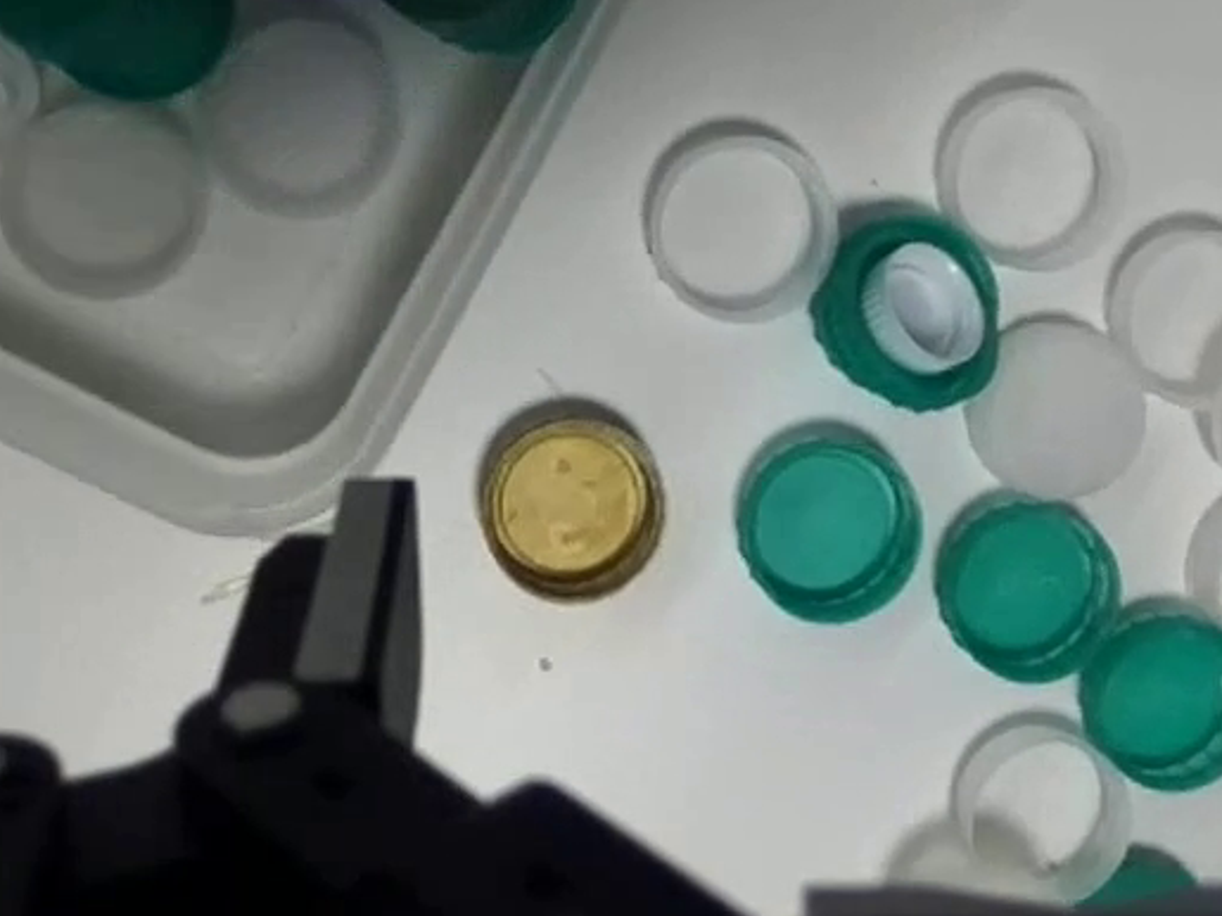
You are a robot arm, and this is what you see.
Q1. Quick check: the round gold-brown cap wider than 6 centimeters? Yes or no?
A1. No.

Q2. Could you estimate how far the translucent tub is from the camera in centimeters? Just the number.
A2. 33.3

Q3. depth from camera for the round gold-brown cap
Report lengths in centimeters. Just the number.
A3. 35.2

